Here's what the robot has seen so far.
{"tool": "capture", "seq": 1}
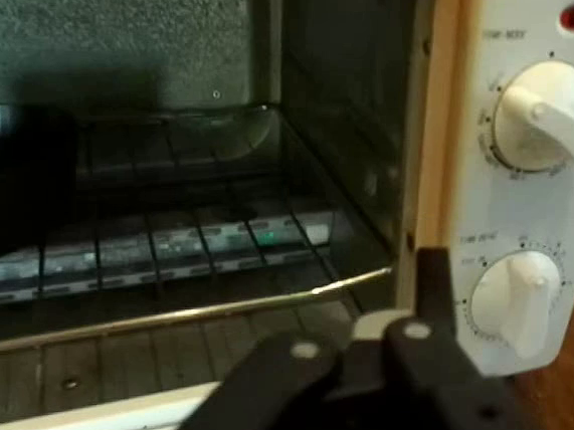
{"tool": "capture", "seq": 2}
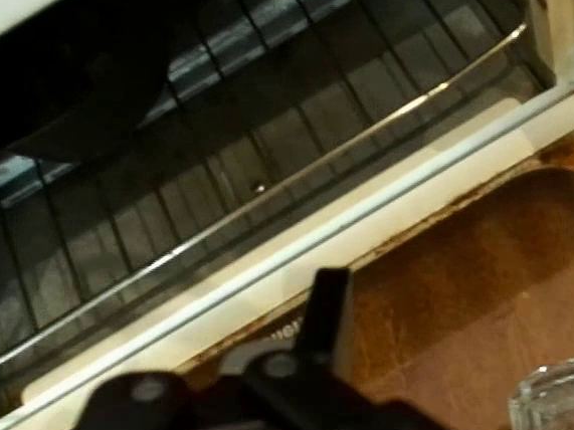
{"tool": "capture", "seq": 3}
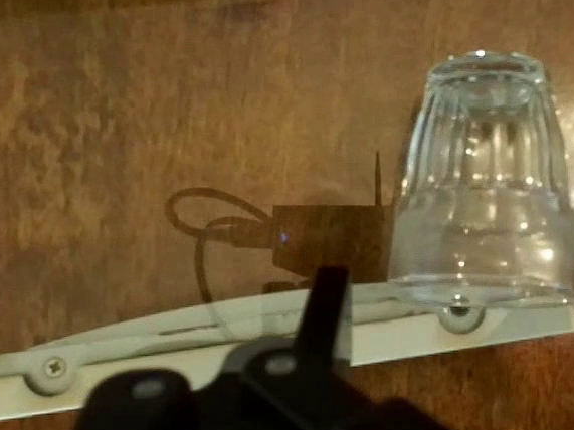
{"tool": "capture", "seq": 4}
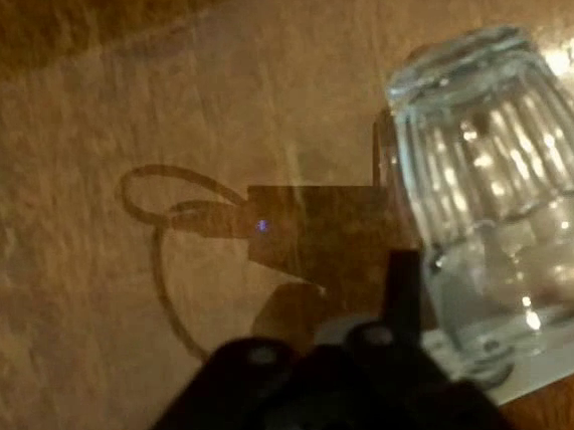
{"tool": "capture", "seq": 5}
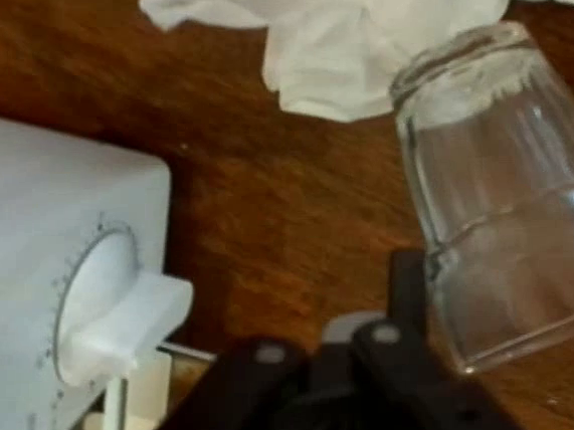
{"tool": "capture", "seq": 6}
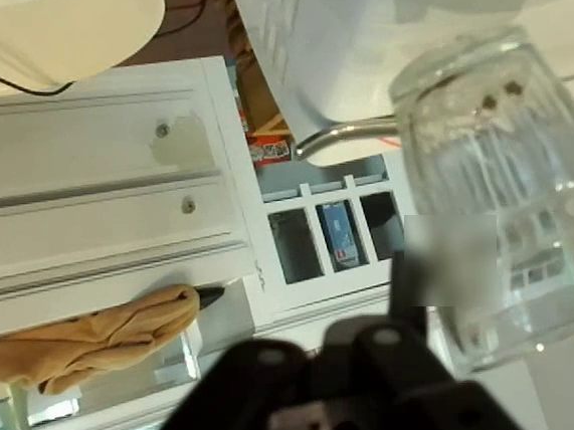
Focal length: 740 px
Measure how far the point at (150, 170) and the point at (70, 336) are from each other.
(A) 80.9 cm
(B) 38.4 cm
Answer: (B)
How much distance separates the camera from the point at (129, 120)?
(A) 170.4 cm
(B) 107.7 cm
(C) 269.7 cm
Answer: (A)
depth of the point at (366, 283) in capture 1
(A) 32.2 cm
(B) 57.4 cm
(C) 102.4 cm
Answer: (A)
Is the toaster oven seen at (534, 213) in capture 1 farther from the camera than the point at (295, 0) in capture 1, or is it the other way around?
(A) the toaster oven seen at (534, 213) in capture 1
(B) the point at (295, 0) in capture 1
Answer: (B)
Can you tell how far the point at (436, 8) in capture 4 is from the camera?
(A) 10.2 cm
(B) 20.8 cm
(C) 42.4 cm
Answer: (B)
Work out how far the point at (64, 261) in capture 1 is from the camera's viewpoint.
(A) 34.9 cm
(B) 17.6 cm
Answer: (A)
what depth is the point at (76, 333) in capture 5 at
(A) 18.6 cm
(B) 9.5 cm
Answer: (A)
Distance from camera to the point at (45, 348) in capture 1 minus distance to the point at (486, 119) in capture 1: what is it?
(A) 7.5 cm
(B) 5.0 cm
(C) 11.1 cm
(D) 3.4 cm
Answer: (A)
